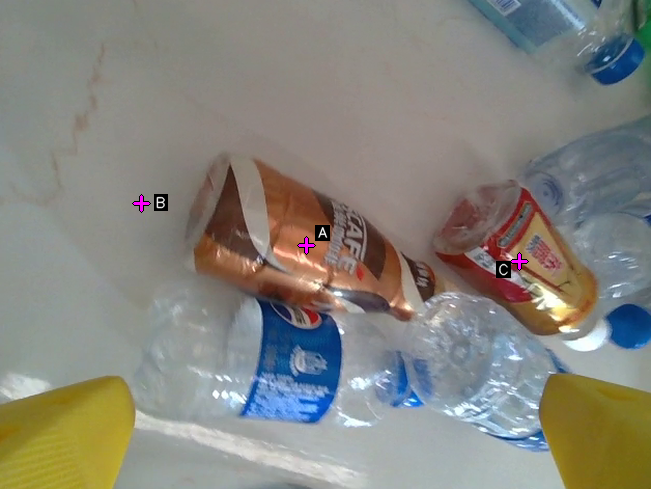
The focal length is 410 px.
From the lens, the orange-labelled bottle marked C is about 9.1 inches away.
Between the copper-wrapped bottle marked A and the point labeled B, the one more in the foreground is the copper-wrapped bottle marked A.
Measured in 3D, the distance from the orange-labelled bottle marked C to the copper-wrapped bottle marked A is 5.1 inches.
